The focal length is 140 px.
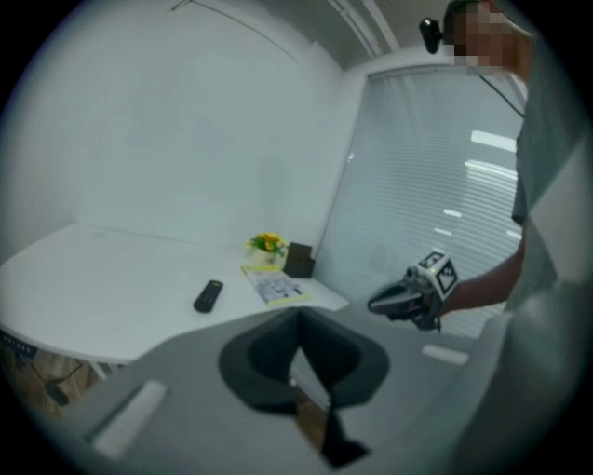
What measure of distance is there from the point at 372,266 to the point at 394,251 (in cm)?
11.6

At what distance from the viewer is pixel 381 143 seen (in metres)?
0.606

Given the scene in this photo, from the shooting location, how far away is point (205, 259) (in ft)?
1.730

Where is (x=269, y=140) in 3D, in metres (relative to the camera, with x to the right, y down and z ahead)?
(-0.160, -0.575, 0.726)

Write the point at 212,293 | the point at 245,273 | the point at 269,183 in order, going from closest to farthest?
the point at 212,293
the point at 245,273
the point at 269,183

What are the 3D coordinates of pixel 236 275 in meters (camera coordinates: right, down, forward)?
(-0.230, 0.145, 0.508)

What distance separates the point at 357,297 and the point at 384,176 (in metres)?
0.598

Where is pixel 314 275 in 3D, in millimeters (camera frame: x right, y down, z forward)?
(102, 218, 789)

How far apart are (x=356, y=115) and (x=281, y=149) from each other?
56.4cm

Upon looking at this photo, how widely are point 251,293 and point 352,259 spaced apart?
1.566 feet

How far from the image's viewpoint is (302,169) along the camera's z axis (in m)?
0.930

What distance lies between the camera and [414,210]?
18.87 inches

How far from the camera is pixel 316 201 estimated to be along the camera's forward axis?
0.856 m

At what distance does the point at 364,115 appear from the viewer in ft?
2.253

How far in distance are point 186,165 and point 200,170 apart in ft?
0.233

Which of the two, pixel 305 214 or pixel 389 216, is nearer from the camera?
pixel 389 216

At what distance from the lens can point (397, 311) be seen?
0.704 feet

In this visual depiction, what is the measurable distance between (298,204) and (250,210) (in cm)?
33.9

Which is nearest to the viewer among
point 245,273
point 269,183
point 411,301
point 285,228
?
point 411,301

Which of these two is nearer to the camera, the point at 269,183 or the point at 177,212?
the point at 177,212

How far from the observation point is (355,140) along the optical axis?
72.0 centimetres

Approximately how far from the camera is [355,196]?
686 millimetres

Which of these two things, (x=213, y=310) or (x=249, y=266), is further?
(x=249, y=266)
